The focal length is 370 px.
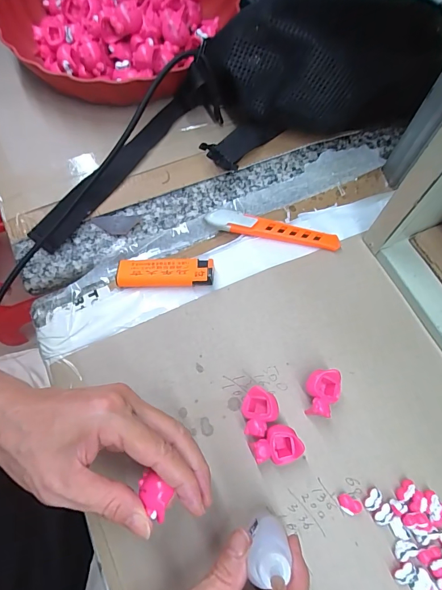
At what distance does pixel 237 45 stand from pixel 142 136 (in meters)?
0.124

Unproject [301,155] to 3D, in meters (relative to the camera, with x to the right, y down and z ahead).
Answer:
(0.083, -0.144, 0.381)

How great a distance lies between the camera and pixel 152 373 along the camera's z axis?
285 mm

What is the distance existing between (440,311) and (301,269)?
11.6 cm

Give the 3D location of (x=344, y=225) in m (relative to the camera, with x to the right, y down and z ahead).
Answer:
(0.116, -0.065, 0.346)

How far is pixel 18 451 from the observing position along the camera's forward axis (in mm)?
199

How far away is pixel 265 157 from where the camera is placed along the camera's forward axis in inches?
14.80

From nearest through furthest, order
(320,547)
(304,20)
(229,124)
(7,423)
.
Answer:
(7,423), (320,547), (304,20), (229,124)

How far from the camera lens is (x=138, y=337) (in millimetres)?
296

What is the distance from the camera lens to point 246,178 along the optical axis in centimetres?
36.7

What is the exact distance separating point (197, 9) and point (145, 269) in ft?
1.015

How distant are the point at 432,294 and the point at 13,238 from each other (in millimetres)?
365

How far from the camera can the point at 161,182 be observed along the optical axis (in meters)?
0.356

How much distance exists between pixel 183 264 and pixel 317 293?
0.117 metres

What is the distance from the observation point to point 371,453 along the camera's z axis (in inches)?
10.38

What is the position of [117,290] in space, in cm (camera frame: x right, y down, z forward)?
(-8.8, -0.4, 31.4)

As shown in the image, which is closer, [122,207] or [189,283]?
[189,283]

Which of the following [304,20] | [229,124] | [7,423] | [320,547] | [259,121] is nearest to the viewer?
[7,423]

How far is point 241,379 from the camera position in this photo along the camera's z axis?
286 mm

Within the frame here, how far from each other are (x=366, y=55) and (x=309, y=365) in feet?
0.899

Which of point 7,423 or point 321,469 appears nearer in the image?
point 7,423

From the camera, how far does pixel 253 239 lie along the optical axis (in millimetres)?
329

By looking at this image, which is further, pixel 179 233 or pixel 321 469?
pixel 179 233
